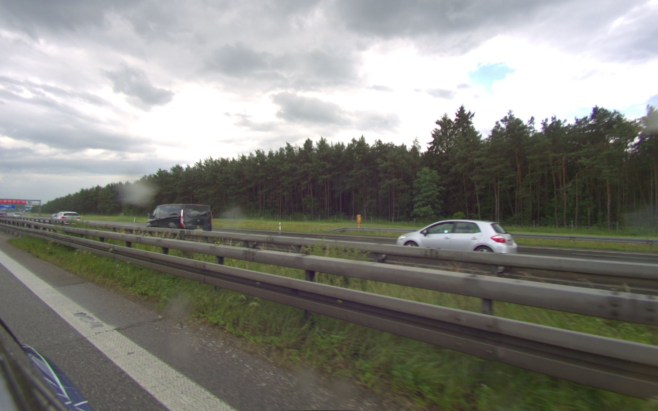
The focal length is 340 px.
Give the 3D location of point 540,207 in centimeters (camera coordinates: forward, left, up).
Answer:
(4522, -2864, -36)

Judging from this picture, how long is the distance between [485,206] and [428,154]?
16487 mm

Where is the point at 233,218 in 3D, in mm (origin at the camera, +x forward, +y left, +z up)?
(16375, 4331, -628)

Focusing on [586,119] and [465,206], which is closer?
[586,119]

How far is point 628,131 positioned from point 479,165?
54.9 ft

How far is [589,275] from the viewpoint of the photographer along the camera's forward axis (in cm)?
432

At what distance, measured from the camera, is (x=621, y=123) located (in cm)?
3585

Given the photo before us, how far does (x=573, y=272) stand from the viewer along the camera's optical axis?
14.6ft

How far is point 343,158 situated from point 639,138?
37241 mm

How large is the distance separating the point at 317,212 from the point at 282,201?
30.1 ft

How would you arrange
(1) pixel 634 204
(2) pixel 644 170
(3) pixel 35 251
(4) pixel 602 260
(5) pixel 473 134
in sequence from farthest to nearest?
1. (5) pixel 473 134
2. (1) pixel 634 204
3. (2) pixel 644 170
4. (3) pixel 35 251
5. (4) pixel 602 260

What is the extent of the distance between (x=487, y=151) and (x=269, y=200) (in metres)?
49.2

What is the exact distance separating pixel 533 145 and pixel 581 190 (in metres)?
8.20

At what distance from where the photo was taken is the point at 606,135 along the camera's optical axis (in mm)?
39188

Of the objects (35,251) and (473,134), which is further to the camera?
(473,134)

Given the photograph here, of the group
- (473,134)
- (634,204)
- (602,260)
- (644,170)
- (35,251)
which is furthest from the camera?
(473,134)

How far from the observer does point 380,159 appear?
5526 centimetres

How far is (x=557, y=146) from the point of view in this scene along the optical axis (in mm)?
42111

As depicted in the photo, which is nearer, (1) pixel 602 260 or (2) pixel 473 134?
(1) pixel 602 260

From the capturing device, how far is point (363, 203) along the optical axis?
6140 centimetres

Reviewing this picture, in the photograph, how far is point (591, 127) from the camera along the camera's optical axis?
39714 millimetres

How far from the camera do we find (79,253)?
961 cm

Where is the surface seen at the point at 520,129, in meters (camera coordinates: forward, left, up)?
(43.11, -24.79, 9.15)
